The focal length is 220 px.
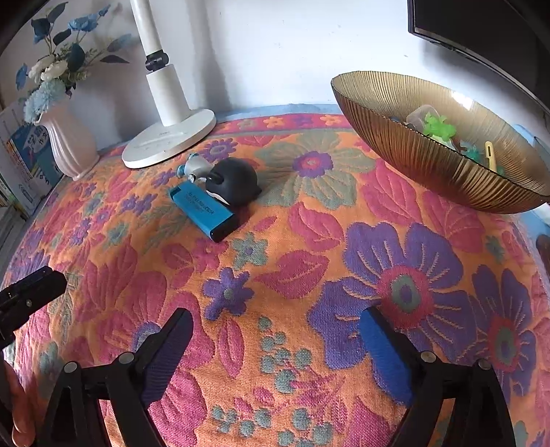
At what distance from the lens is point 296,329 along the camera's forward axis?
108mm

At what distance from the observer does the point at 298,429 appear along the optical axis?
7.1 cm

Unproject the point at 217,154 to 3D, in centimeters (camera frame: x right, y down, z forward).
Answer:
(-6.5, -8.0, 24.3)

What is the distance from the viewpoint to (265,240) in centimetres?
15.1

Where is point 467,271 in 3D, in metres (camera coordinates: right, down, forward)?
(0.136, 0.029, 0.113)

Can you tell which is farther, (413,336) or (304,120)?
(304,120)

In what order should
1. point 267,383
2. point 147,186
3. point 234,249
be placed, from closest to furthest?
point 267,383 < point 234,249 < point 147,186

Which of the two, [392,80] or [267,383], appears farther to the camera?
[392,80]

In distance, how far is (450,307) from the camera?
0.099 m

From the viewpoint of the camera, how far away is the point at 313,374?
0.090 m

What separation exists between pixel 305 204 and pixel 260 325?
9.5 centimetres

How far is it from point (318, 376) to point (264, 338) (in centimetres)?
3.5

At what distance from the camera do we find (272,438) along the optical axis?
0.069 metres

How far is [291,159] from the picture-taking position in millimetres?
215

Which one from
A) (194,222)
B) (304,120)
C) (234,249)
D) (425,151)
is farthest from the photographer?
(304,120)

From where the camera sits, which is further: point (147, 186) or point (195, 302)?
point (147, 186)

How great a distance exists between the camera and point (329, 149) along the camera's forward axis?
22.2 centimetres

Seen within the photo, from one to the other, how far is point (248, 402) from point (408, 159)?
178 mm

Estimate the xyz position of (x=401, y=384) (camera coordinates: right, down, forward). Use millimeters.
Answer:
(46, 56, 55)

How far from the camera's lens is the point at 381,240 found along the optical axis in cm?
13.9

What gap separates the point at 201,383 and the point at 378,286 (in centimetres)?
11.4

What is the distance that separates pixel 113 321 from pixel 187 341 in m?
0.075

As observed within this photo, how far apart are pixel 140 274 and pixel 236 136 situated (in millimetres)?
197
